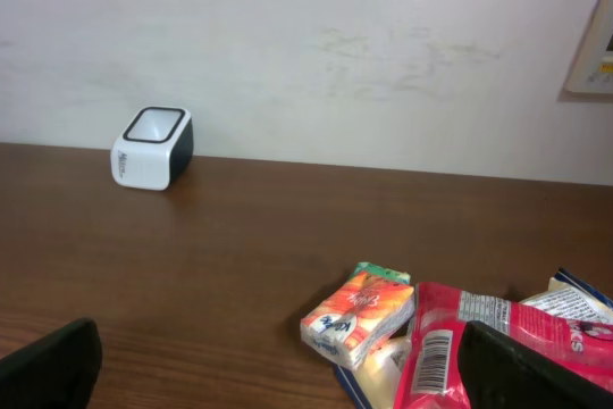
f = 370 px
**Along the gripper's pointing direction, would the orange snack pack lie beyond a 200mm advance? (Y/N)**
N

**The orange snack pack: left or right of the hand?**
Right

